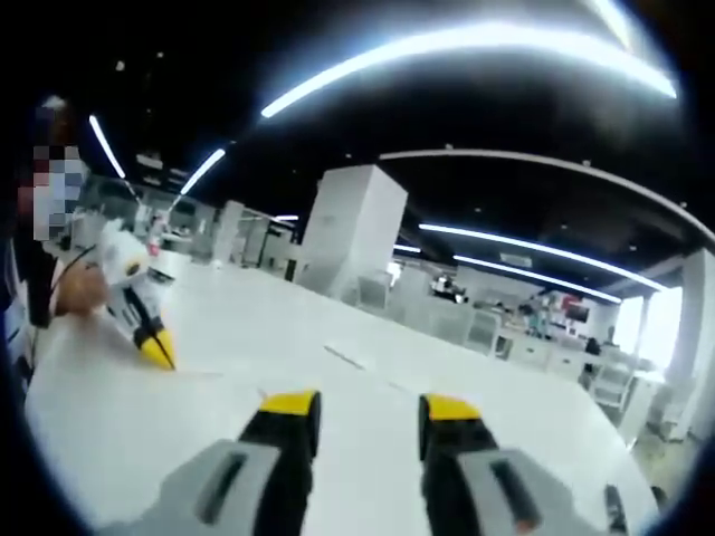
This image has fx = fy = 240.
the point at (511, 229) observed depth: 361.6 cm
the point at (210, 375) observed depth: 24.0 cm
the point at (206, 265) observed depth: 115.0 cm
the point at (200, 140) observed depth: 260.6 cm
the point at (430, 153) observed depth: 229.1 cm
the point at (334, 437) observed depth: 21.4 cm
